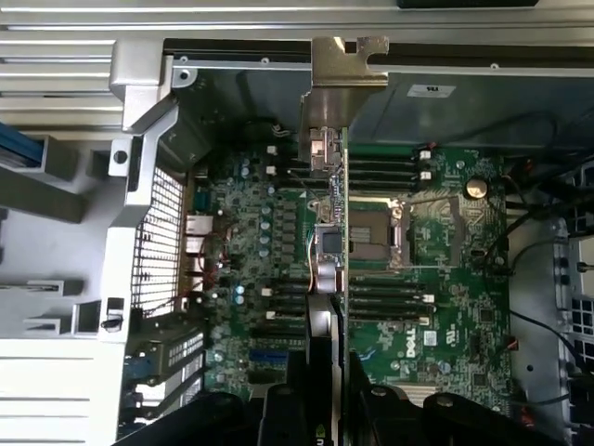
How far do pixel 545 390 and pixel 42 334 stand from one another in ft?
1.62

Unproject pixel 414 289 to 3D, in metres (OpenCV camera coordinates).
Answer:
(0.111, 0.058, 0.343)

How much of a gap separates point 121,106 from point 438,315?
0.40 metres

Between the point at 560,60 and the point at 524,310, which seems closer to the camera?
the point at 560,60

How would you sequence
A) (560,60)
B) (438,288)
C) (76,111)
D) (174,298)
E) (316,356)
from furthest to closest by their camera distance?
(76,111) → (438,288) → (174,298) → (560,60) → (316,356)

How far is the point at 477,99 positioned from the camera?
25.9 cm

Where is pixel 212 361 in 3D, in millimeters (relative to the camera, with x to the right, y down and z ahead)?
(-80, 127, 344)

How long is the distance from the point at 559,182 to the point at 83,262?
0.48m

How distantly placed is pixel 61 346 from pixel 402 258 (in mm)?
352

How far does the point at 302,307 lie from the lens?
13.58 inches

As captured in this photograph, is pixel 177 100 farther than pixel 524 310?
No

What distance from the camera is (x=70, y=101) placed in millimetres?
402

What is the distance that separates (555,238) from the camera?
0.36 meters

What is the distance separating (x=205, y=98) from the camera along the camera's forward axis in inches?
10.47

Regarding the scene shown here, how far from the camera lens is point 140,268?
248 millimetres

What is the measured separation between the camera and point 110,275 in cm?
20.5

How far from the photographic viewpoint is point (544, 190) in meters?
0.37
